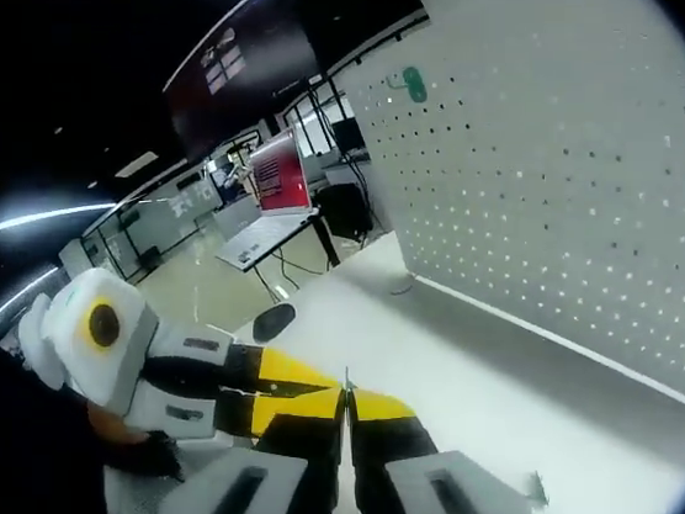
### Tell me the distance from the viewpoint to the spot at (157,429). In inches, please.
I'd estimate 3.6 inches.

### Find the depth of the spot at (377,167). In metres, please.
About 0.394 metres.

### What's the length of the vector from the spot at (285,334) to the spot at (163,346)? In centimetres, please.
Roughly 35.4 centimetres.

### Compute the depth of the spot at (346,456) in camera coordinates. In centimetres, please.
I'd estimate 22.6 centimetres.

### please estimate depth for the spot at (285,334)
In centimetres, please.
I'd say 47.2 centimetres.

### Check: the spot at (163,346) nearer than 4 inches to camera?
no

